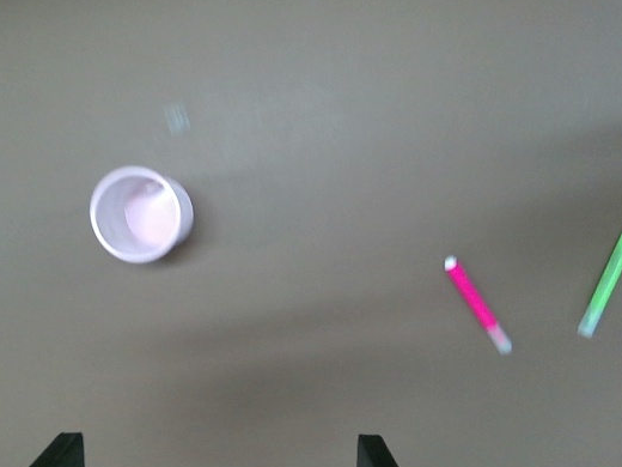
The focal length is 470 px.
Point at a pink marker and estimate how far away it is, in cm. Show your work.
Pixel: (453, 267)
Opposite edges: (446, 258), (509, 353)
Apparent size = sqrt((509 - 446)**2 + (353 - 258)**2) = 114 px
Physical size ~ 14.2 cm
Depth = focal length * physical size / apparent size = 470 * 14.2 / 114 = 58.5 cm
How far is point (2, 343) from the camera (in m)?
0.566
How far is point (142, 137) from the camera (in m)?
0.526
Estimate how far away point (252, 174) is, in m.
0.530
